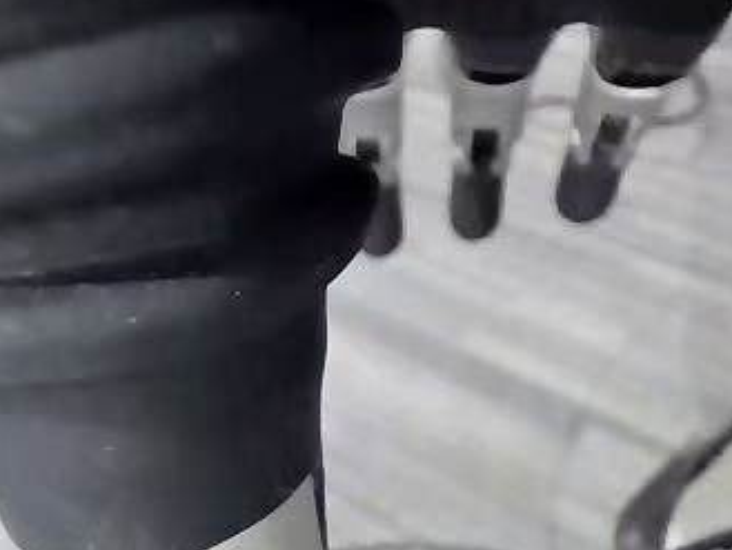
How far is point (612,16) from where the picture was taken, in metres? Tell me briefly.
The camera is separated from point (612,16) by 0.087 m.
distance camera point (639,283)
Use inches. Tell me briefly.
The distance between the lens and point (639,283) is 22.1 in.
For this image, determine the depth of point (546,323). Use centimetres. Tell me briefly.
The depth of point (546,323) is 59.3 cm.
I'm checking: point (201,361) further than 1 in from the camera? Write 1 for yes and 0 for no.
1
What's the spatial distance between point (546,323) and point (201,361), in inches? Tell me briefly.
Point (546,323) and point (201,361) sit about 22.1 in from each other.
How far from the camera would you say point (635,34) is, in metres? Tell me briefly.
Point (635,34) appears at a camera distance of 0.111 m.
